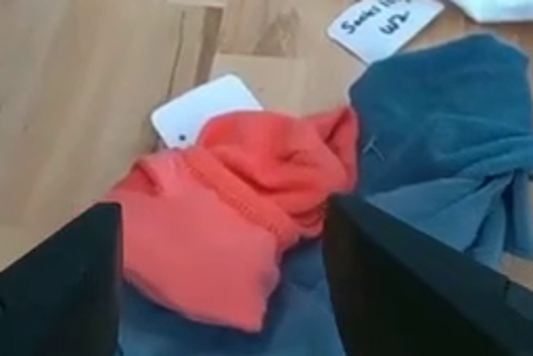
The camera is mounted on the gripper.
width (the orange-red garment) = 6 centimeters.
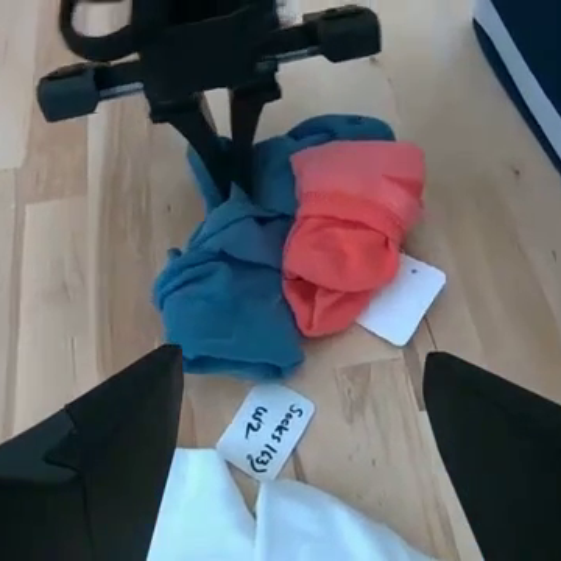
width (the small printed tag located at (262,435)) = 3 centimeters.
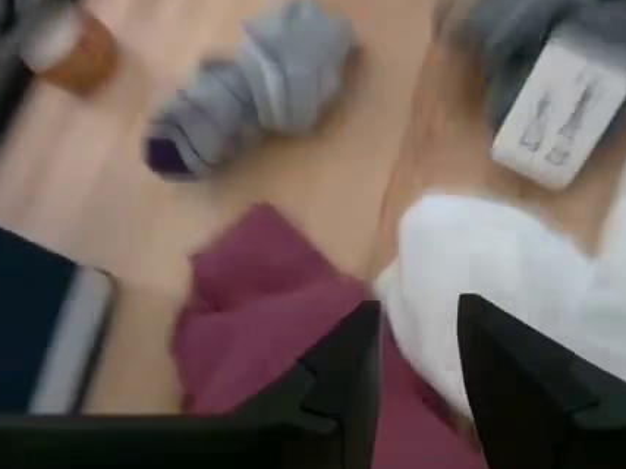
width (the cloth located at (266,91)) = 5 centimeters.
